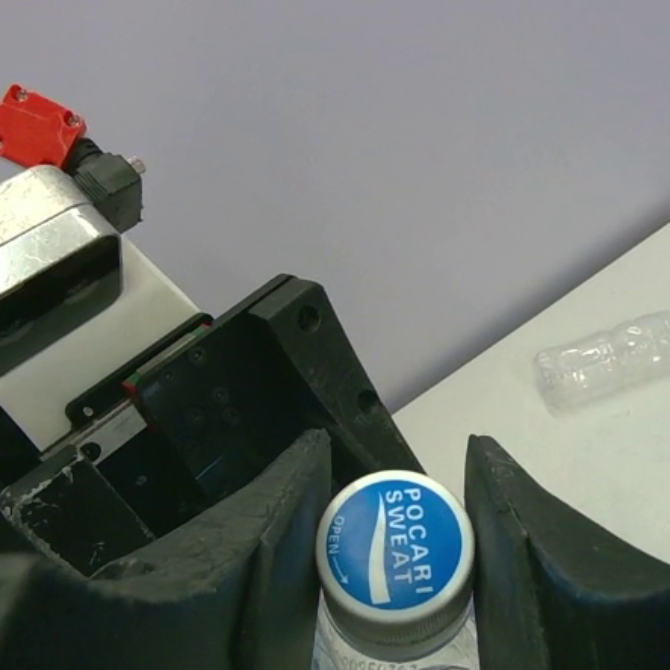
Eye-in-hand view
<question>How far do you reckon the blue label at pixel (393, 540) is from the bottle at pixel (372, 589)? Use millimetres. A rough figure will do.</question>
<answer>Straight line: 9 mm.</answer>
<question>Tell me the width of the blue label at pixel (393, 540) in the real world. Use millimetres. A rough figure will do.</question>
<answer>Looks like 24 mm.</answer>
